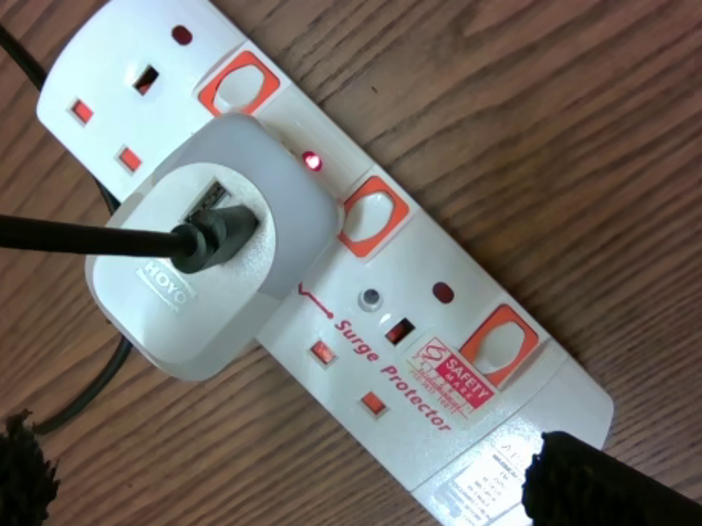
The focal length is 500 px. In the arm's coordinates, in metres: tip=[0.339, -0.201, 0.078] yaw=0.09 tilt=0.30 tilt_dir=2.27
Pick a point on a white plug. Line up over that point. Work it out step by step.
White plug: pixel (153, 315)
Spot straight below the gripper: (333, 352)
Gap right in the picture ≈ -0.043 m
Gap up in the picture ≈ 0.018 m
Picture right, in the arm's axes = (cos(yaw), sin(yaw)) = (cos(0.09), sin(0.09)) = (0.996, 0.090)
Picture up, in the arm's axes = (-sin(yaw), cos(yaw)) = (-0.090, 0.996)
Move = gap right · picture right + gap up · picture up = -0.043 · (0.996, 0.090) + 0.018 · (-0.090, 0.996) = (-0.044, 0.014) m
Target = tip + move = (0.339, -0.201) + (-0.044, 0.014) = (0.295, -0.187) m
Distance to move = √((-0.044)² + 0.014²) = 0.046 m
Lined up before the move (within 0.02 m)? 0.046 ≥ 0.02, so no
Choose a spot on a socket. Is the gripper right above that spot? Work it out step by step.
Socket: pixel (427, 337)
Spot straight below the gripper: (333, 352)
Gap right in the picture ≈ 0.028 m
Gap up in the picture ≈ 0.008 m
Picture right, in the arm's axes = (cos(yaw), sin(yaw)) = (cos(0.09), sin(0.09)) = (0.996, 0.090)
Picture up, in the arm's axes = (-sin(yaw), cos(yaw)) = (-0.090, 0.996)
Move = gap right · picture right + gap up · picture up = 0.028 · (0.996, 0.090) + 0.008 · (-0.090, 0.996) = (0.027, 0.010) m
Target = tip + move = (0.339, -0.201) + (0.027, 0.010) = (0.366, -0.191) m
Distance to move = √(0.027² + 0.010²) = 0.029 m
Lined up (within 0.02 m)? 0.029 ≥ 0.02, so no
